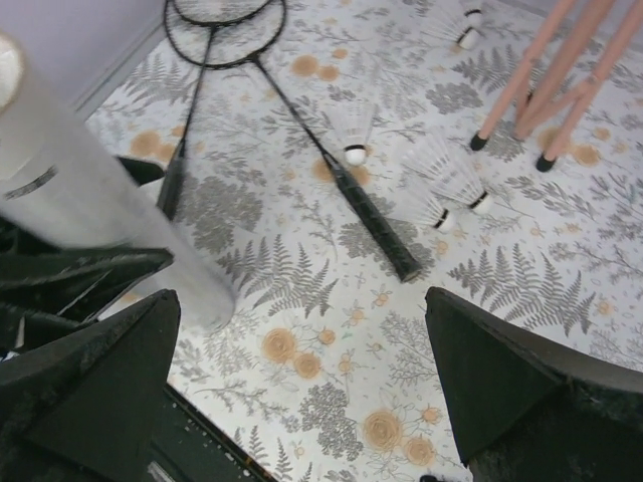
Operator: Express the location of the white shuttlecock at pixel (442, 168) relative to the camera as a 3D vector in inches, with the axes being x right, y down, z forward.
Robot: 6.4, -3.6, 19.9
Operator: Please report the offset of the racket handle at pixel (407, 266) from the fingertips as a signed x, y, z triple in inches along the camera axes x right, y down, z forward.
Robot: 4.7, 0.2, 13.7
